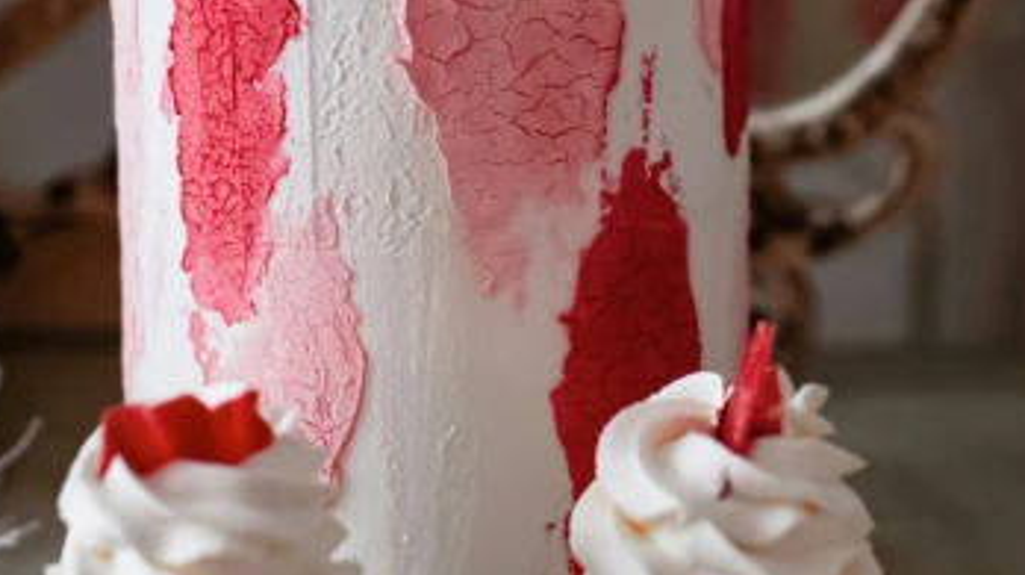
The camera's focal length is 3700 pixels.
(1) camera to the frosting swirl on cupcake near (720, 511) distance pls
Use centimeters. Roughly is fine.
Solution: 86 cm
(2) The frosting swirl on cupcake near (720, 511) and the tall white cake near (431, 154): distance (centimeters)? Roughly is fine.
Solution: 11 cm
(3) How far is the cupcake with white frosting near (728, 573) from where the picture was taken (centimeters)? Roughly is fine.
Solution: 85 cm
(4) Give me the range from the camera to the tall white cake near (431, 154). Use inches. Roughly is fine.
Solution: 35 in
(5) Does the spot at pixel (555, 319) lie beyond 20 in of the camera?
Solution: Yep
